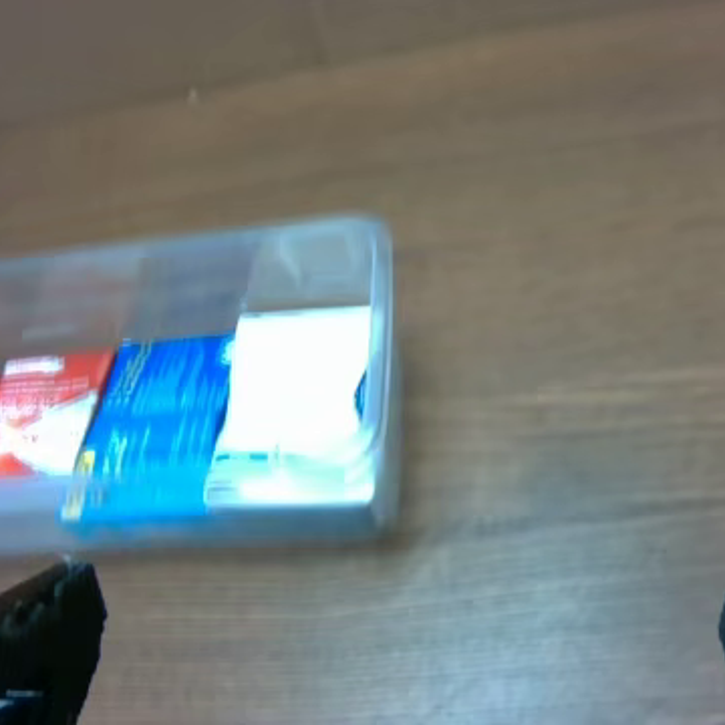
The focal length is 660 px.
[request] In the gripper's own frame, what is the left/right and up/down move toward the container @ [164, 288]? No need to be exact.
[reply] left 13cm / down 4cm
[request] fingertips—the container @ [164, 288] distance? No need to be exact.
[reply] 30cm
